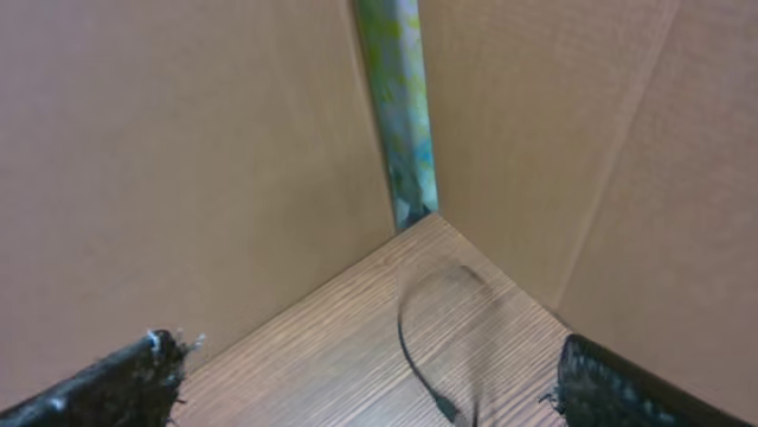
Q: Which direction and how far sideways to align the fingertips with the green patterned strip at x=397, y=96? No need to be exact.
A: Right: 2 centimeters
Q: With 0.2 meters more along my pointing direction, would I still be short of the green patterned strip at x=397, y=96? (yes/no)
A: Yes
